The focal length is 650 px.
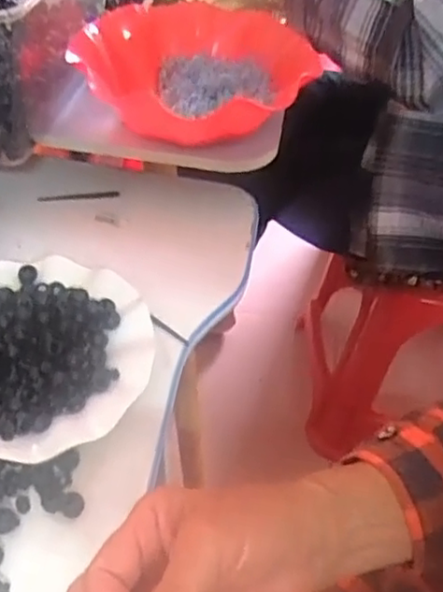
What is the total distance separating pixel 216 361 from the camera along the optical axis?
123.3 centimetres

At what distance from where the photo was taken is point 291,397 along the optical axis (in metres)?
1.253

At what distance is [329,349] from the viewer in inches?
52.59

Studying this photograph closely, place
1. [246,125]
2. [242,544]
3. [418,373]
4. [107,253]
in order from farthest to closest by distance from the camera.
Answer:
[418,373] > [107,253] > [246,125] > [242,544]

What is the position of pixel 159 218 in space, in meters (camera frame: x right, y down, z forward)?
(-0.061, -0.076, 0.628)

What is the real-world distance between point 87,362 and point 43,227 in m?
0.168

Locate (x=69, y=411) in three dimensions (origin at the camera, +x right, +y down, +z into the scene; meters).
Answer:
(-0.111, 0.084, 0.470)

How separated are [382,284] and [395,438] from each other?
1.851 feet

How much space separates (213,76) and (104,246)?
0.201 metres

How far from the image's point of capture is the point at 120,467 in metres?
0.460

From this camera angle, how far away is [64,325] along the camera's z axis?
49.4cm

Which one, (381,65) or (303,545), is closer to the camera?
(303,545)

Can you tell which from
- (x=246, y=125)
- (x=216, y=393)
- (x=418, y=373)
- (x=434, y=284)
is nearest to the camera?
(x=246, y=125)

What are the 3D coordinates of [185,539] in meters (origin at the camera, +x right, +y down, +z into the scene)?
(-0.017, 0.109, 0.296)

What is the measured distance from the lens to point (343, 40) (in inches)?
25.05

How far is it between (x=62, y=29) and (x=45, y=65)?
60 millimetres

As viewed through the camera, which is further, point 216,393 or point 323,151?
point 216,393

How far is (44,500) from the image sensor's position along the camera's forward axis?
0.435 meters

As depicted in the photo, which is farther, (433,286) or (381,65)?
(433,286)

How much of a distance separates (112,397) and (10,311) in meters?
0.107

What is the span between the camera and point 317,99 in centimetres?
82.1

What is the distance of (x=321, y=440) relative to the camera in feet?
3.800

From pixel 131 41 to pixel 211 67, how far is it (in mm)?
87
